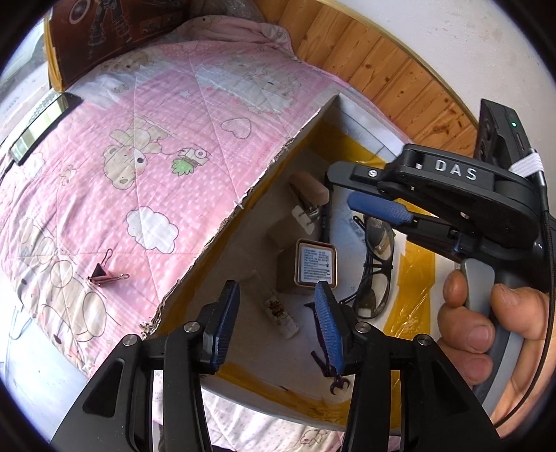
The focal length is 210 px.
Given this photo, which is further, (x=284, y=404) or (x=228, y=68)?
(x=228, y=68)

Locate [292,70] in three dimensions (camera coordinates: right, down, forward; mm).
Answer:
(44, -413, 439)

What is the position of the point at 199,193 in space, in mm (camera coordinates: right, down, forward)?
(-89, -43, 238)

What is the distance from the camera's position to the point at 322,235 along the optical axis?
265 millimetres

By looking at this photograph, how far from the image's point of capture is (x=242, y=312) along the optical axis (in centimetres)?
20.6

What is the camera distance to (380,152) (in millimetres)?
252

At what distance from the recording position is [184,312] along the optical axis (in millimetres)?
171

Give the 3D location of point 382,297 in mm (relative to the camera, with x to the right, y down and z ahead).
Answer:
(143, 89, 252)

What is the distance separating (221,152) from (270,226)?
0.122 meters

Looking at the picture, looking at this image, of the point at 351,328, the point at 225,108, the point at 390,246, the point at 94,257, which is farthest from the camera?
the point at 225,108

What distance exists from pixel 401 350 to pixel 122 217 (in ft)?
0.861

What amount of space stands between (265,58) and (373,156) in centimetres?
41.3

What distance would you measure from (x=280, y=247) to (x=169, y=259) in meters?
0.124

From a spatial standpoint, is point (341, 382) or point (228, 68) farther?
point (228, 68)

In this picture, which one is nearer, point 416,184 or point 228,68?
point 416,184

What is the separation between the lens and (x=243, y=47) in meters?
0.403

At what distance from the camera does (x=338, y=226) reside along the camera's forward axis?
28.8cm

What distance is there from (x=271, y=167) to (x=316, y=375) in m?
0.223

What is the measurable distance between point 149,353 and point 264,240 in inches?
7.40

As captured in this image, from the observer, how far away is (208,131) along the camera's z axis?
0.907ft

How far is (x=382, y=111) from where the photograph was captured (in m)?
0.526

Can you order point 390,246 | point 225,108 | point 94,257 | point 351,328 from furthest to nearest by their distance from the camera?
point 225,108 > point 390,246 > point 94,257 > point 351,328

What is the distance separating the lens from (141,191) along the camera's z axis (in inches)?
8.40
